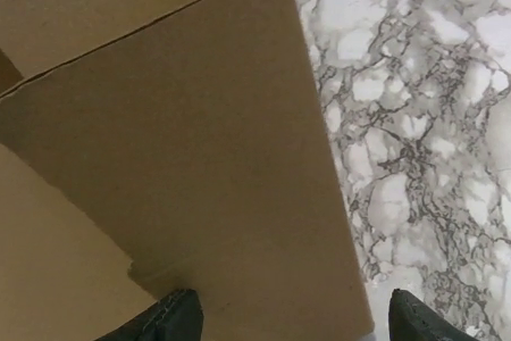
If the camera pans steadily, which direction, left or right, keeps the box at (135,182) in view the longest?
left
Panning which way, right or left, would be a mistake if you want the box at (135,182) centred in the shot?
right
